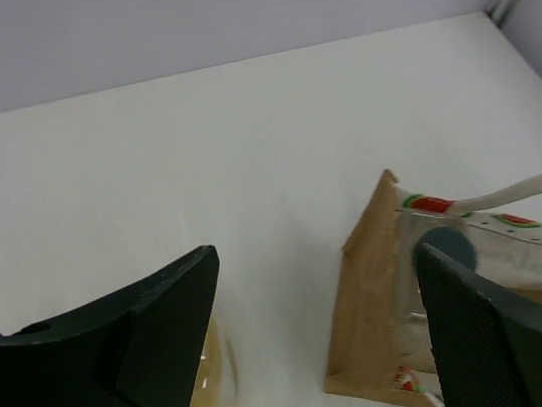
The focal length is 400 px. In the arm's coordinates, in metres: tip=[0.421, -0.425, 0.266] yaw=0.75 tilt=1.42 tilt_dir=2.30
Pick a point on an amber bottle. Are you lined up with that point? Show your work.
Amber bottle: at (213, 386)
Going straight down, the gripper lands at: (287, 364)
Error right in the image ~ -0.048 m
Error up in the image ~ -0.034 m
Image right, in the arm's axes = (cos(yaw), sin(yaw)) = (cos(0.75), sin(0.75)) = (0.732, 0.682)
Image up, in the arm's axes = (-sin(yaw), cos(yaw)) = (-0.682, 0.732)
Move = error right * image right + error up * image up = -0.048 * (0.732, 0.682) + (-0.034) * (-0.682, 0.732) = (-0.012, -0.058) m
Goal = tip + move = (0.421, -0.425) + (-0.012, -0.058) = (0.409, -0.483) m
Length of the move = sqrt((-0.012)**2 + (-0.058)**2) = 0.059 m
Lined up (within 0.02 m)? 0.059 >= 0.02, so no
